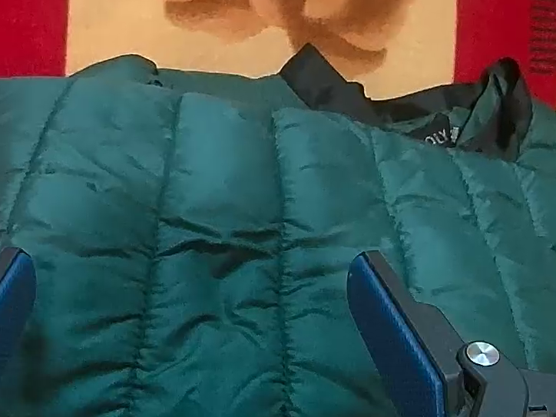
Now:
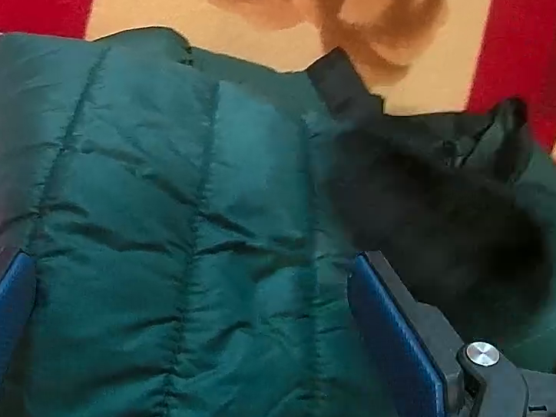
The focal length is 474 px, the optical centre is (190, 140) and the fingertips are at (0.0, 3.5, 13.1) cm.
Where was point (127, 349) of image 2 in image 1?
[85, 346]
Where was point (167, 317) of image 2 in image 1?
[129, 315]
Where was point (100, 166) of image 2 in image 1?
[63, 184]
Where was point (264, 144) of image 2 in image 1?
[226, 147]
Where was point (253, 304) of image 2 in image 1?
[217, 297]
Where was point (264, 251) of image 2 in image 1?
[227, 247]
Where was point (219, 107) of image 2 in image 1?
[181, 118]
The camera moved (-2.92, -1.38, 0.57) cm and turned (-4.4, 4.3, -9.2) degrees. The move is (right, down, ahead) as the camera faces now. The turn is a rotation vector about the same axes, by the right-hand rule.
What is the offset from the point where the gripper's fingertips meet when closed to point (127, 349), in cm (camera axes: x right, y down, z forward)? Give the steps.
Match in image 1: (85, 346)
Lens distortion: noticeable, but triangulation still works here
Corrected for the turn = (85, 346) rotated by (4.4, -4.3, 9.2) degrees = (22, 286)
Parallax in x = 22 - 127 = -105 px
Pixels from centre = 22 - 190 = -168 px
Depth = (focal length * move right - pixels from centre * move ahead) / parallax = (474 * (-2.92) - (-168) * 0.57) / (-105) = (-1384.08 - (-95.76)) / (-105) = -1288.32 / (-105) = 12.3 cm
Right of the camera: about -1.8 cm
Down from the camera: about 5.8 cm
Offset = (right, down, depth) - fingertips = (-1.8, 5.8, 12.3) - (0.0, 3.5, 13.1) = (-1.8, 2.3, -0.8) cm
If I closed now, would that point be between the fingertips? no
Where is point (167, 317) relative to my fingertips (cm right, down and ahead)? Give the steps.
Match in image 1: (129, 315)
Lens distortion: small
Corrected for the turn = (129, 315) rotated by (4.4, -4.3, 9.2) degrees = (70, 262)
Parallax in x = 70 - 167 = -97 px
Pixels from centre = 70 - 190 = -120 px
Depth = (focal length * move right - pixels from centre * move ahead) / parallax = (474 * (-2.92) - (-120) * 0.57) / (-97) = (-1384.08 - (-68.4)) / (-97) = -1315.68 / (-97) = 13.6 cm
Right of the camera: about -0.7 cm
Down from the camera: about 5.3 cm
Offset = (right, down, depth) - fingertips = (-0.7, 5.3, 13.6) - (0.0, 3.5, 13.1) = (-0.7, 1.8, 0.5) cm
If I closed now, would that point be between the fingertips? no
